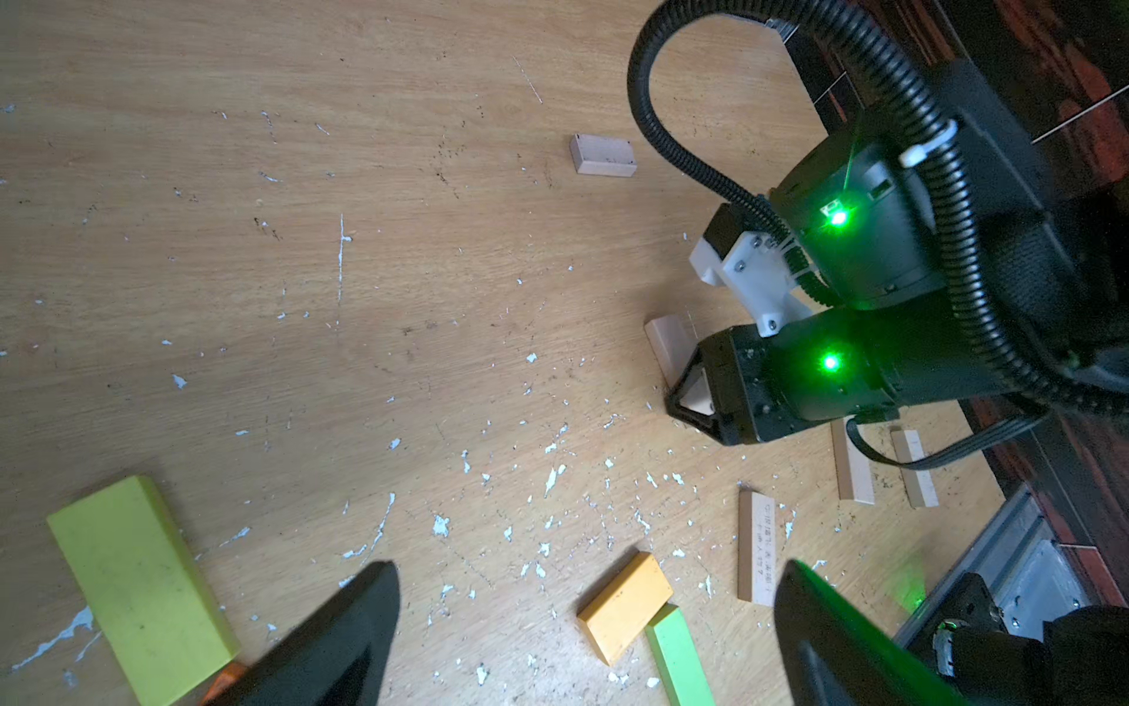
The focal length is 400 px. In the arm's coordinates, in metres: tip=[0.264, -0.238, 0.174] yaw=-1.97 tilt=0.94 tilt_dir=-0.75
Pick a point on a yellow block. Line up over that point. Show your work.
Yellow block: pixel (622, 605)
Where the gripper would land: (458, 550)
Offset right in the picture ≈ 0.101 m
Offset up in the picture ≈ -0.030 m
Picture right, in the arm's axes = (cos(yaw), sin(yaw)) = (cos(-1.97), sin(-1.97)) = (-0.389, -0.921)
Picture up, in the arm's axes = (-sin(yaw), cos(yaw)) = (0.921, -0.389)
Move = offset right × picture right + offset up × picture up = 0.101 × (-0.389, -0.921) + (-0.030) × (0.921, -0.389) = (-0.067, -0.081) m
Goal = tip + move = (0.264, -0.238) + (-0.067, -0.081) = (0.197, -0.319) m
Length of the move = √((-0.067)² + (-0.081)²) = 0.105 m
Lined up to begin with (within 0.02 m)? 0.105 ≥ 0.02, so no
